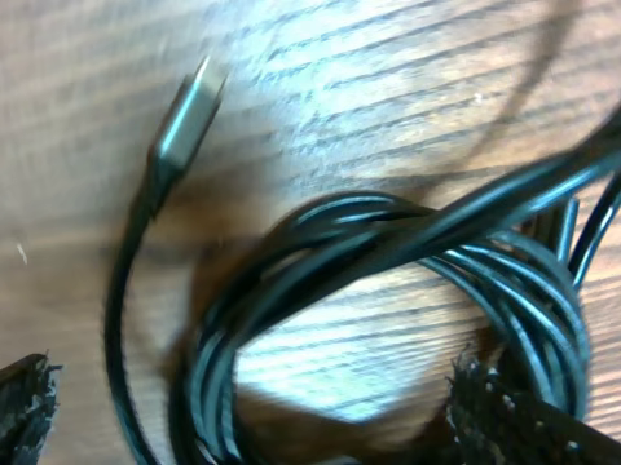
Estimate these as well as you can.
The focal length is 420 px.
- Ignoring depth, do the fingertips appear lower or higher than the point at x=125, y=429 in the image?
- higher
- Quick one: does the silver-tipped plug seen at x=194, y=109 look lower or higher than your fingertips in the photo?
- higher
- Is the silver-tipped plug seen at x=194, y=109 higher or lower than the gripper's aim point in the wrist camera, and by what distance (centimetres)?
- up 5.2 centimetres
